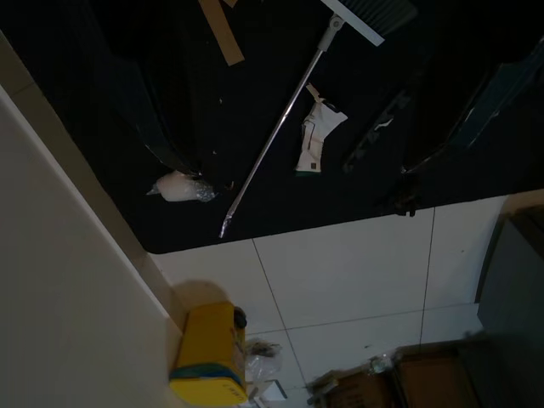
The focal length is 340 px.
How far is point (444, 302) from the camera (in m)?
1.041
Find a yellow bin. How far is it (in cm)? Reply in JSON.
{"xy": [208, 374], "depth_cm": 87.0}
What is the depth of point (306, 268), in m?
0.935
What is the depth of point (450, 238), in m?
0.876
